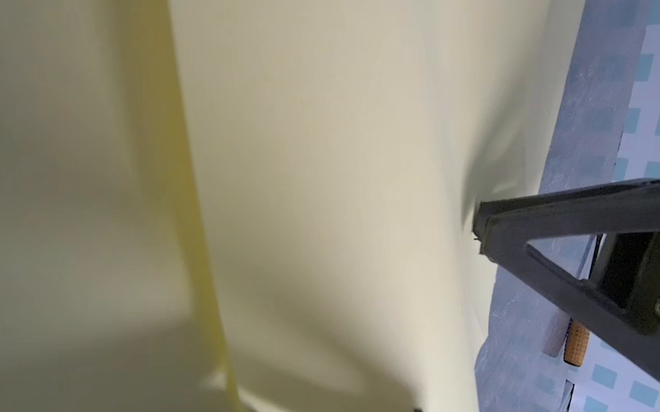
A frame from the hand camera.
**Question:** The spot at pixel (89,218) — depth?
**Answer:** 6.1 centimetres

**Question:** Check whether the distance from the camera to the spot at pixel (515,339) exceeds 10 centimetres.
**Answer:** yes

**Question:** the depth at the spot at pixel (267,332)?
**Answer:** 9.1 centimetres

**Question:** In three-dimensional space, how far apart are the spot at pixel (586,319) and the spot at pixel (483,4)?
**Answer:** 11.5 centimetres

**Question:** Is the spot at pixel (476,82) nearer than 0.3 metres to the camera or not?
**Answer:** yes

